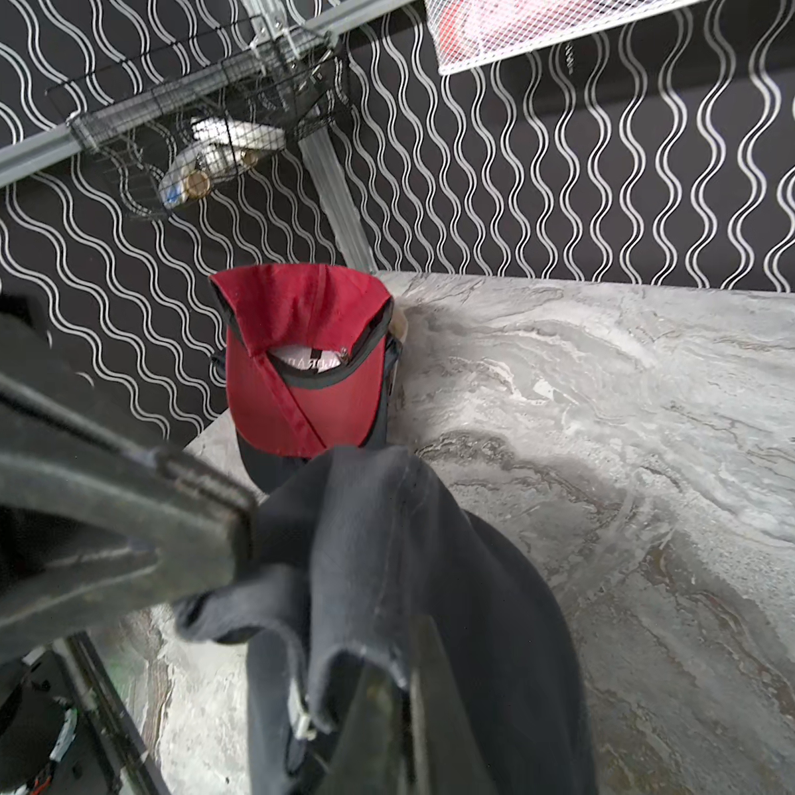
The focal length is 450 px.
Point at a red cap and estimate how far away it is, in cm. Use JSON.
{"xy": [316, 306], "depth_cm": 53.9}
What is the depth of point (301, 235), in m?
0.866
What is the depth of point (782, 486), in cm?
36.6
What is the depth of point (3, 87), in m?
0.517
